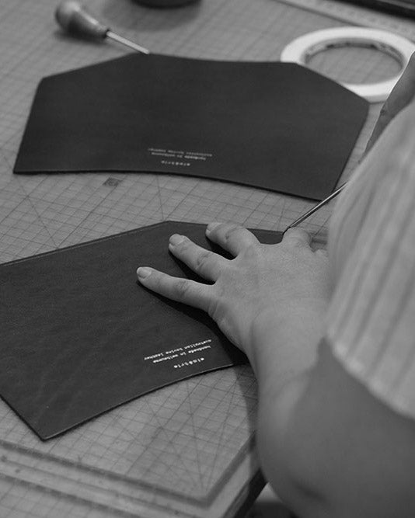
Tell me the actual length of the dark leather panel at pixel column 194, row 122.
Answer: around 0.30 meters
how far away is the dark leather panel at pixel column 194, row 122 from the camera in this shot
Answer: Approximately 1.33 meters.
